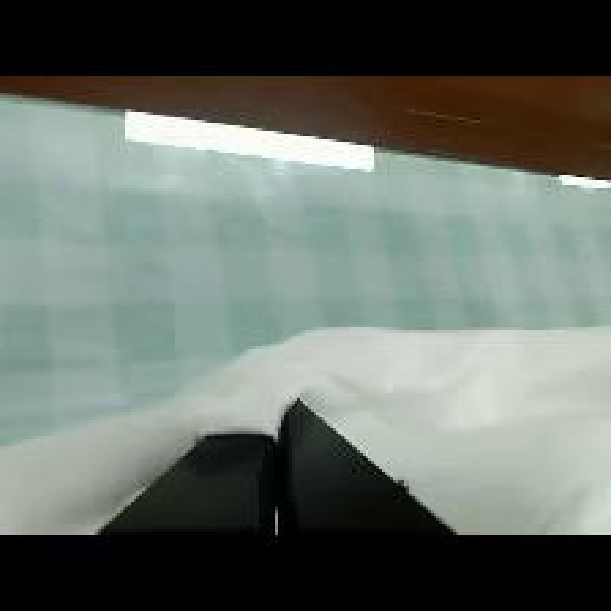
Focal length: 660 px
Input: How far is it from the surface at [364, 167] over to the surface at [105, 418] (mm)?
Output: 301 millimeters.
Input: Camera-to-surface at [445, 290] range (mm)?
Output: 554 millimeters.
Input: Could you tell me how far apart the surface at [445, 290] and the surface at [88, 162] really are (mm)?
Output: 305 millimeters.
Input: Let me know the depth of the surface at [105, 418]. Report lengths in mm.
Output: 370 millimeters.
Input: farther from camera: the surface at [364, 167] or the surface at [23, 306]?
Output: The surface at [364, 167].
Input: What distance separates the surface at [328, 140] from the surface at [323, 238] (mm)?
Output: 92 millimeters.
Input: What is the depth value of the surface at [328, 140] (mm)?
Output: 534 millimeters.
